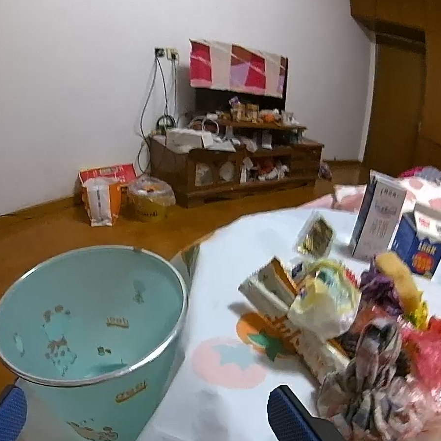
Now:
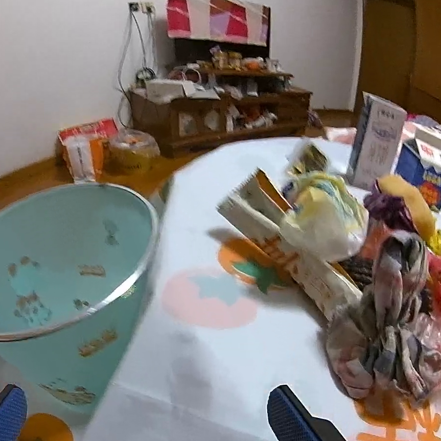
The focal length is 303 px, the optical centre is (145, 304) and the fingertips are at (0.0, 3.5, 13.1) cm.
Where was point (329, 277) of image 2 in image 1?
[323, 350]
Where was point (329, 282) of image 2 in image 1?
[323, 354]
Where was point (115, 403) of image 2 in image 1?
out of view
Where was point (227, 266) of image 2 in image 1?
[244, 337]
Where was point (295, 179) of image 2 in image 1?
[303, 262]
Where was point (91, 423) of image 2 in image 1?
out of view
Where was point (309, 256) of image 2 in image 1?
[309, 333]
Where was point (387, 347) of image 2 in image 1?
[363, 406]
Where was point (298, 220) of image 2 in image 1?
[302, 307]
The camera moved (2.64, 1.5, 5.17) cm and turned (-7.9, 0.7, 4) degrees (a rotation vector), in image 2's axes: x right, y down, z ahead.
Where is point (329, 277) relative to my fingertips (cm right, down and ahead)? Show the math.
In image 1: (323, 350)
Lens distortion: too large to triangulate
Depth ≈ 17.3 cm
Right of the camera ≈ 12.1 cm
Down from the camera ≈ -1.8 cm
From the fingertips = (right, down, depth) - fingertips = (12.1, -1.8, 17.3) - (0.0, 3.5, 13.1) = (12.1, -5.3, 4.2) cm
Would closing now pinch that exact spot? no
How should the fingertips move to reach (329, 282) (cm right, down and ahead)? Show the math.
In image 1: (323, 354)
Lens distortion: too large to triangulate
Depth ≈ 17.4 cm
Right of the camera ≈ 12.2 cm
Down from the camera ≈ -1.4 cm
From the fingertips = (right, down, depth) - fingertips = (12.2, -1.4, 17.4) - (0.0, 3.5, 13.1) = (12.2, -4.9, 4.3) cm
Would closing now pinch that exact spot? no
